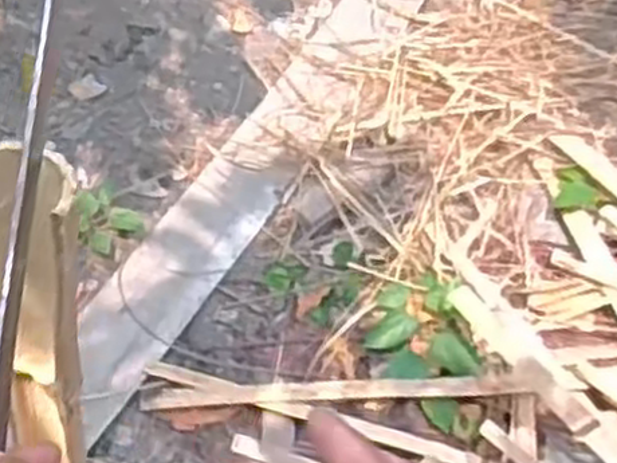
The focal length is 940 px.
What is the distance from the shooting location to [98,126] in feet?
4.175

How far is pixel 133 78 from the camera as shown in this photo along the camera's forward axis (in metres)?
1.329

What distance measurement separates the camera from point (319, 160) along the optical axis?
1236 millimetres

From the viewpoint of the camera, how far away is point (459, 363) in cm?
108.4

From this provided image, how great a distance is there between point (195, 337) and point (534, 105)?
0.540 meters

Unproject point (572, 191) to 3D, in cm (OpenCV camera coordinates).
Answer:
(30.3, -5.2, 123.9)

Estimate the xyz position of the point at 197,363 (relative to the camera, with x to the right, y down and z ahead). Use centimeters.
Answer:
(-12.9, 14.8, 108.1)

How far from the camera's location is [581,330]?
1166mm

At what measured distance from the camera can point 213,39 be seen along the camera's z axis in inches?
54.70

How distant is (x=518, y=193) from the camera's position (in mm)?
1257

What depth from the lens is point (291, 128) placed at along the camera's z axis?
51.33 inches

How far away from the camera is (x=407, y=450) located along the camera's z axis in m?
0.996

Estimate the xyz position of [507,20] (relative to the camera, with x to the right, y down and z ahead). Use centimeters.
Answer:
(27.6, -30.8, 145.1)
